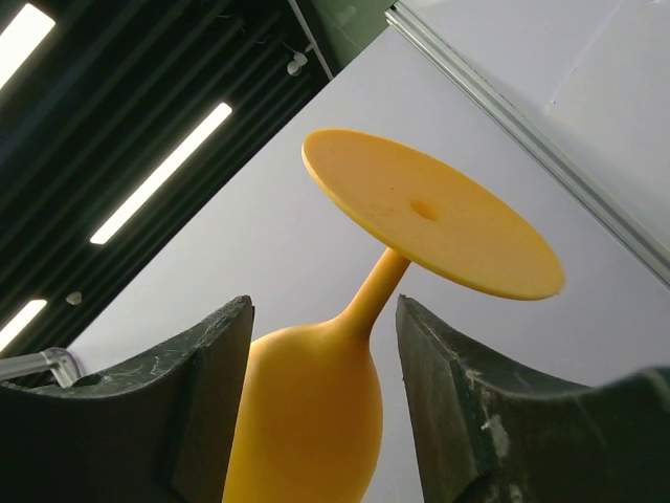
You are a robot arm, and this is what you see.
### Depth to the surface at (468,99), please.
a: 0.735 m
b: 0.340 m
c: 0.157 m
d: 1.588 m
a

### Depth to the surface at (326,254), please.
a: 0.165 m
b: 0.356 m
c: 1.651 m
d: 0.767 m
d

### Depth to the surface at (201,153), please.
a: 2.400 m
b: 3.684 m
a

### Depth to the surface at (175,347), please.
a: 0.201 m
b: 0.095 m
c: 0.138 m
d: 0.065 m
b

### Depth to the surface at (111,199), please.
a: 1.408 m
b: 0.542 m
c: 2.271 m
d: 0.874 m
c

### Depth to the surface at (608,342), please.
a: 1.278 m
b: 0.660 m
b

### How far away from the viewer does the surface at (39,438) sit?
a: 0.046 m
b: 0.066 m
a

